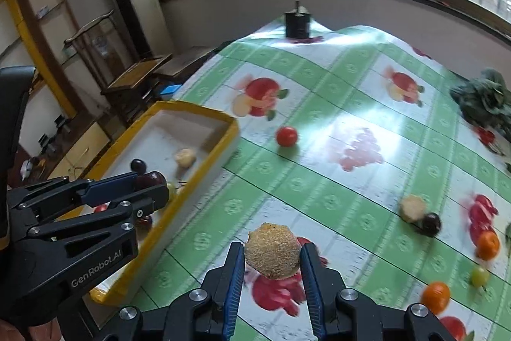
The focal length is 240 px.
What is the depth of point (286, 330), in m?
0.203
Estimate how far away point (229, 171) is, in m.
0.322
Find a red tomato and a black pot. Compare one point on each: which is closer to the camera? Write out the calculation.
Red tomato: pixel (286, 136), depth ≈ 31.6 cm
Black pot: pixel (297, 23), depth ≈ 40.7 cm
Comparison: 31.6 < 40.7
Answer: red tomato
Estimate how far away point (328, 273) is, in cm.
9.2
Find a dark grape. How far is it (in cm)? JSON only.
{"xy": [431, 223], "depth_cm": 21.7}
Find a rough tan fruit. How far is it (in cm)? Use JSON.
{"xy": [273, 255], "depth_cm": 11.6}
